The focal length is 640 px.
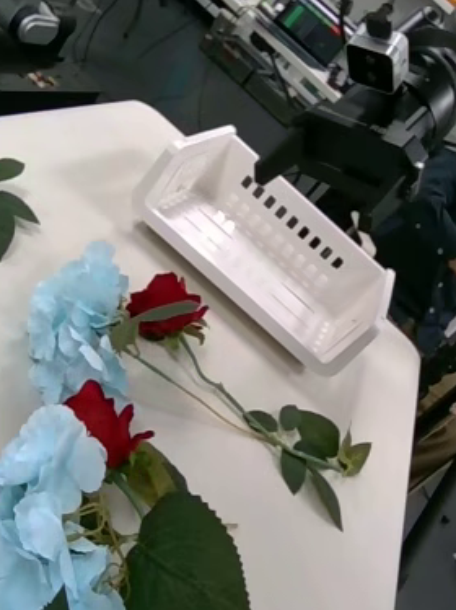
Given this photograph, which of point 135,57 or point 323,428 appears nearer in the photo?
point 323,428

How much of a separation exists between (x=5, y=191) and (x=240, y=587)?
51.8 cm

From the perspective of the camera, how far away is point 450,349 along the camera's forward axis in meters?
1.230

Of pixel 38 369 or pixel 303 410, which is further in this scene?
pixel 303 410

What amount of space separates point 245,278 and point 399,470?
349 millimetres

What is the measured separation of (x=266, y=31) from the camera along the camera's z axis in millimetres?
3023

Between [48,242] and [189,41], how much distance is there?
4615 millimetres

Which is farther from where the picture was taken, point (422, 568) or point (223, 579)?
point (422, 568)

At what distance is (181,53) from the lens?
14.830 ft

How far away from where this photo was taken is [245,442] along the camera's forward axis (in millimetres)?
688

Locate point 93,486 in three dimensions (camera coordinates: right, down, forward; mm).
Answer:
(-85, 115, 402)

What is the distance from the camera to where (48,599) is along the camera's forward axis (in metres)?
0.363

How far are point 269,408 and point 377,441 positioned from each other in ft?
0.649

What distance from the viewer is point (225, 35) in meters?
5.299

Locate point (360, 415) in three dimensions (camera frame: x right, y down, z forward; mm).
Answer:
(186, 155, 893)

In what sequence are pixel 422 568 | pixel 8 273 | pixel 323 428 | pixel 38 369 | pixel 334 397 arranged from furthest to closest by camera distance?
pixel 422 568 → pixel 334 397 → pixel 323 428 → pixel 8 273 → pixel 38 369

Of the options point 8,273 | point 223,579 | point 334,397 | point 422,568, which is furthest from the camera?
point 422,568

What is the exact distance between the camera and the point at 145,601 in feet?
1.286

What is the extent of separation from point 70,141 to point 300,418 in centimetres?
51.7

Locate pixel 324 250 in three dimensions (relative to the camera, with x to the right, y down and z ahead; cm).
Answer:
(16.0, -9.0, 105.6)

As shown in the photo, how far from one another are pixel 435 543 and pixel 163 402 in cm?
188.7

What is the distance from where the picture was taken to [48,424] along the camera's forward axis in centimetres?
41.9

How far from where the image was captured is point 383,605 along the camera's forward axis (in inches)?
25.08
